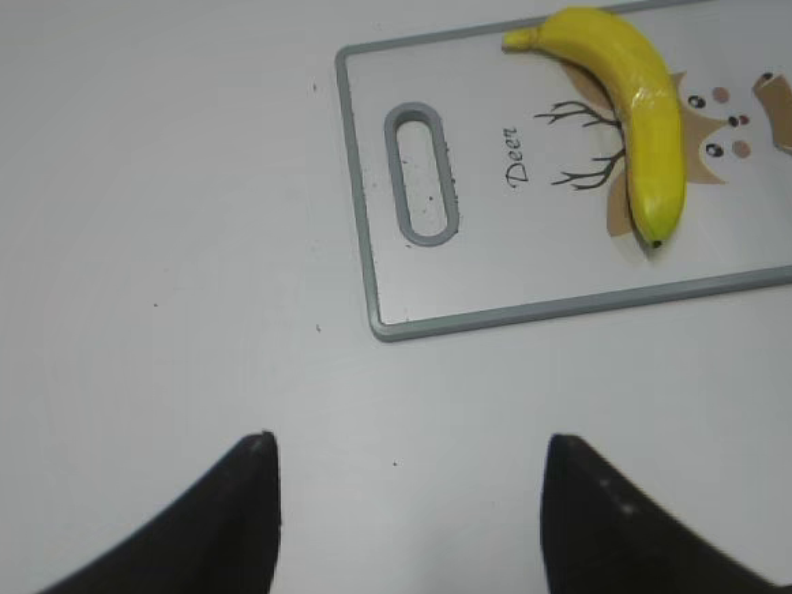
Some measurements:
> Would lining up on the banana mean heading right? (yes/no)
Yes.
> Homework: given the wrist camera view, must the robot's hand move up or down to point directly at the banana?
Up.
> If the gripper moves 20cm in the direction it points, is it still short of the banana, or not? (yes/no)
Yes.
